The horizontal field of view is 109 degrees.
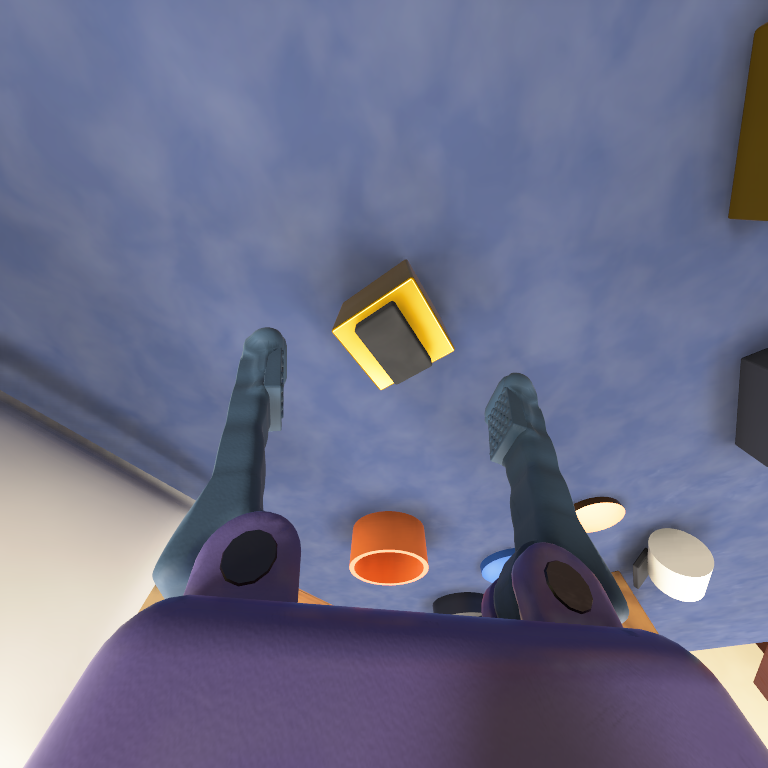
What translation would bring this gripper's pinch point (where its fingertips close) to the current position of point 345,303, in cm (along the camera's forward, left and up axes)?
(8.6, 3.6, 6.1)

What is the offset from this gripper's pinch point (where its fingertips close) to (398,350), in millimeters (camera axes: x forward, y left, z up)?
(42, -5, 17)

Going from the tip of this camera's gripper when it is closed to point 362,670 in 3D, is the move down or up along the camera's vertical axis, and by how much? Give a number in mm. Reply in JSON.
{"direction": "down", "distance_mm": 38}

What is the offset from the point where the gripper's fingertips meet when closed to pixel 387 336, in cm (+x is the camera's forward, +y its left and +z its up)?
(3.6, 0.2, 2.5)

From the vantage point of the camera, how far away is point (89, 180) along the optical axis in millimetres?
186

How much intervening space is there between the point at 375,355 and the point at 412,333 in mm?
28

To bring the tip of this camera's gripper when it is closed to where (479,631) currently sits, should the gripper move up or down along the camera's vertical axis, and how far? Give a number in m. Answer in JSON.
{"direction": "down", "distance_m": 0.040}

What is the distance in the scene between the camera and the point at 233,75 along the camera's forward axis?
6.24 inches

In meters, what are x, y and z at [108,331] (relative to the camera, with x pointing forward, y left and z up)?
(0.248, 0.250, 0.048)

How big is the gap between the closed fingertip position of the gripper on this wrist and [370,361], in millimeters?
63

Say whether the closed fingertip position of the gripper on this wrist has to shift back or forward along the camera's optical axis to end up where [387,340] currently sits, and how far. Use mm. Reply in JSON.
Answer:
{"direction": "forward", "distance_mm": 38}

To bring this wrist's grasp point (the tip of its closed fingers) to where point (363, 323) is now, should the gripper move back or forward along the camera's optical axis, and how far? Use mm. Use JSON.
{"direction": "forward", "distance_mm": 34}

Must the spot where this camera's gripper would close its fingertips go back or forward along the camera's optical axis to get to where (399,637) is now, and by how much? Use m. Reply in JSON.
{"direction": "back", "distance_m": 0.100}

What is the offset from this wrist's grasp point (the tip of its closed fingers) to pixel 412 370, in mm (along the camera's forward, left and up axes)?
(50, -15, 5)

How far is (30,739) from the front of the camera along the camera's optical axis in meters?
0.19

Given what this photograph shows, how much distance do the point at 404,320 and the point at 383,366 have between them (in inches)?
1.35

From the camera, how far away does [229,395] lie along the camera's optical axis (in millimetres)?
288

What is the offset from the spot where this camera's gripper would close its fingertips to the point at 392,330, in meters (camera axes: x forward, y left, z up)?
(0.034, -0.001, 0.029)

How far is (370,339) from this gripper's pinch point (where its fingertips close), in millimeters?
46

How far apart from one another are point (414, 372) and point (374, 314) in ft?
0.15
